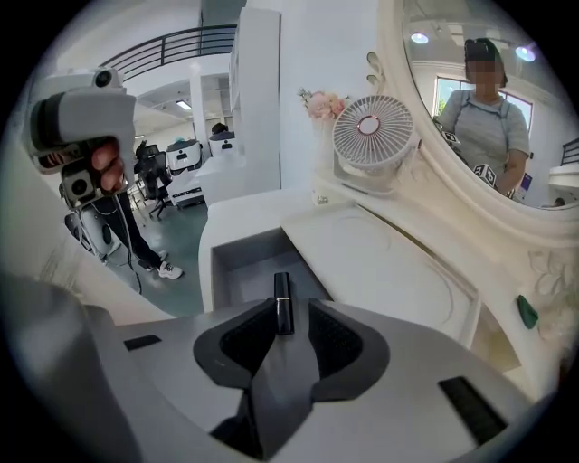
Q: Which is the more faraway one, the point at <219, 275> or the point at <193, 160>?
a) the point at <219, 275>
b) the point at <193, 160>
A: b
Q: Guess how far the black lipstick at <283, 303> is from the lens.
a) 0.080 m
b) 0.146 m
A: b
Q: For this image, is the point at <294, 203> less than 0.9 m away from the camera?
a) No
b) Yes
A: b
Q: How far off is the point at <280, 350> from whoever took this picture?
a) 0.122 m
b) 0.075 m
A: a
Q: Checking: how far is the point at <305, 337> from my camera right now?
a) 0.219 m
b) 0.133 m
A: b
